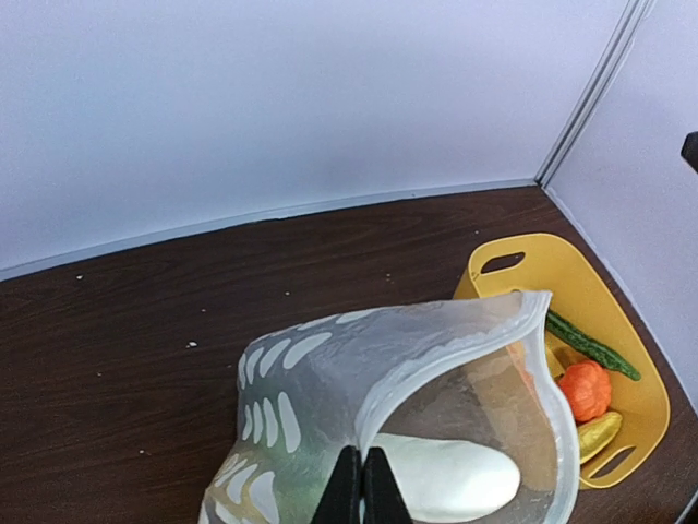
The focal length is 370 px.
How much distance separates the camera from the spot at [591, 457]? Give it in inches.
That's 14.0 in.
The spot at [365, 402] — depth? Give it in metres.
About 0.098 m.
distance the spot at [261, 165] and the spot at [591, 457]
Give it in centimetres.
Roughly 59.6 cm.
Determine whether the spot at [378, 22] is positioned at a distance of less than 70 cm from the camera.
yes
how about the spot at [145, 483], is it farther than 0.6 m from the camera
no
